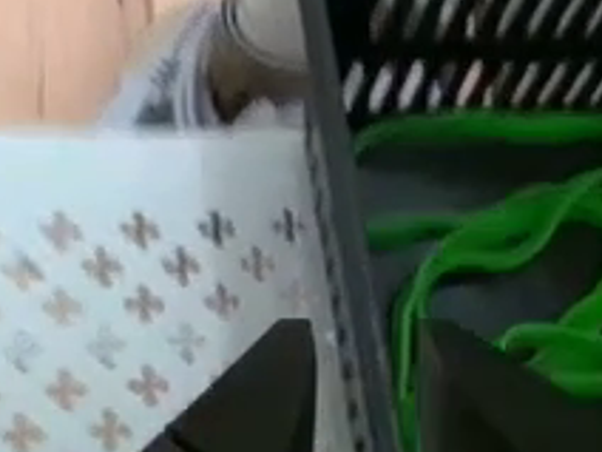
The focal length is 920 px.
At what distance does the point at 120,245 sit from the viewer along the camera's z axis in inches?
7.30

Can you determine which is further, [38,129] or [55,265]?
[38,129]

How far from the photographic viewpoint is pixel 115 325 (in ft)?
0.588

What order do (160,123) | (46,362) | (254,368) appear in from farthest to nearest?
(160,123) > (46,362) > (254,368)

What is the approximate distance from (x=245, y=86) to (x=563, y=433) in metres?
0.231

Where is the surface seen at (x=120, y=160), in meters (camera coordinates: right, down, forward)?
(-0.038, -0.014, 0.193)

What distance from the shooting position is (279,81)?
0.940ft

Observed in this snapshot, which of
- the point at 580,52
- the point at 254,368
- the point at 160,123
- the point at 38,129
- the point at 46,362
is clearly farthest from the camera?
the point at 38,129

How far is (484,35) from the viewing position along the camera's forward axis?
0.622 ft

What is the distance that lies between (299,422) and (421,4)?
0.122 m

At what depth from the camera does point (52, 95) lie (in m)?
0.344

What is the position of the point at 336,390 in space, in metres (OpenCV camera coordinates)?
(0.007, 0.032, 0.181)

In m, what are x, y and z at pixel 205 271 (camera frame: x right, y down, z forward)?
(-0.020, 0.009, 0.188)

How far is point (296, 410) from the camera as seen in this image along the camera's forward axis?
8.1cm

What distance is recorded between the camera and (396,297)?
19.2cm

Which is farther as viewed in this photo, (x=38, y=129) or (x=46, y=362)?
(x=38, y=129)

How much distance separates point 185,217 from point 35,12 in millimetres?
199

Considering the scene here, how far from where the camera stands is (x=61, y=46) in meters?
0.352

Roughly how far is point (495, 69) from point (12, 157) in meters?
0.103

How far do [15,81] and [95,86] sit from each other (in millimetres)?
30

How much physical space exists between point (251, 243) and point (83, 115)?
0.568 ft

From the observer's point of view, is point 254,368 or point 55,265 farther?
point 55,265

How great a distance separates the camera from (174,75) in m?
0.302
